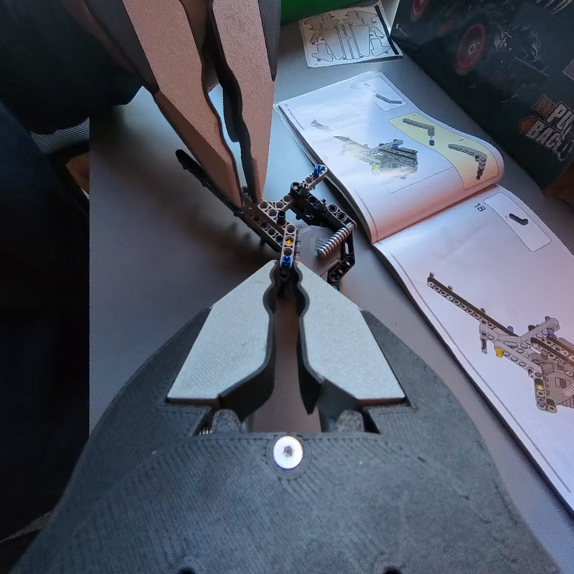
<question>Guess how far the point at (563,22) is from the lens.
A: 130.2 cm
B: 32.6 cm
C: 65.1 cm
D: 16.3 cm</question>
<answer>D</answer>
<question>How far apart are the point at (517,214) and the point at (53,396) in real space, point to point?
A: 145.3 cm
B: 38.7 cm
C: 75.0 cm
D: 281.6 cm</question>
<answer>B</answer>
<question>What's the additional depth of the point at (347,146) compared with the point at (555,489)?
A: 2.3 cm
B: 4.6 cm
C: 8.9 cm</question>
<answer>C</answer>
<question>I want to know how far the point at (177,103) is from the camera.
A: 19.9 cm
B: 11.7 cm</question>
<answer>B</answer>
<question>How far off is the point at (177,103) from the point at (127,329)?
A: 24.6 cm
B: 14.9 cm</question>
<answer>B</answer>
